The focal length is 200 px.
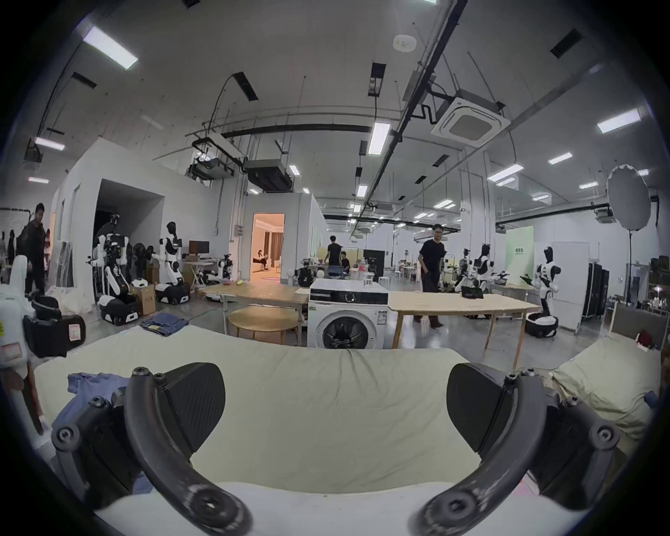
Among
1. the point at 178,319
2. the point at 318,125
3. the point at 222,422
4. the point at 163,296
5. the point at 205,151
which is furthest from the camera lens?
the point at 205,151

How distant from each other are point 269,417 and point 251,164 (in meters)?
5.75

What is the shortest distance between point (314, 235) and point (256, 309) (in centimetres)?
532.3

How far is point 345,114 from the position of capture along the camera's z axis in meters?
3.36

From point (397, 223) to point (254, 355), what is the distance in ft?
24.58

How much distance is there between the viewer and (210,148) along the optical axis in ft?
13.98

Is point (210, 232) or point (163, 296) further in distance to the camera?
point (210, 232)

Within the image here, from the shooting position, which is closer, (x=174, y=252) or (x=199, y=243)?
(x=174, y=252)

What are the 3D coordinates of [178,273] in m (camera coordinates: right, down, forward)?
(-3.024, 0.094, 3.053)

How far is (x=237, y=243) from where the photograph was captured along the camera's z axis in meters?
6.03

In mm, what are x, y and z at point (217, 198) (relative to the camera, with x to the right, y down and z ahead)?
(-3816, -2261, 5454)

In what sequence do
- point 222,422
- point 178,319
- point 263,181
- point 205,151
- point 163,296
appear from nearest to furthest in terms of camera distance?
point 222,422 → point 178,319 → point 163,296 → point 205,151 → point 263,181

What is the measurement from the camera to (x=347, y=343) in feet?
5.93

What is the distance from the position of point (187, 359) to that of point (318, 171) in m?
8.52

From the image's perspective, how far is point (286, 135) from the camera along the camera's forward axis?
576.0cm

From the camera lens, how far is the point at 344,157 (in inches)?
282.11

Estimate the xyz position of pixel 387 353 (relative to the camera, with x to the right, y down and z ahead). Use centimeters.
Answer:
(28.4, 46.5, 99.3)

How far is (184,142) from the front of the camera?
3878mm

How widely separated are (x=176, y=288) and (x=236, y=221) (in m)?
3.53

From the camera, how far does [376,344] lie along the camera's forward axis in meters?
1.43

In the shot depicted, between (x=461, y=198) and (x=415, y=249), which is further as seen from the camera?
(x=415, y=249)

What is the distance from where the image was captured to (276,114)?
3.67 meters

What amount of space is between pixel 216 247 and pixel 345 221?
4.96 m
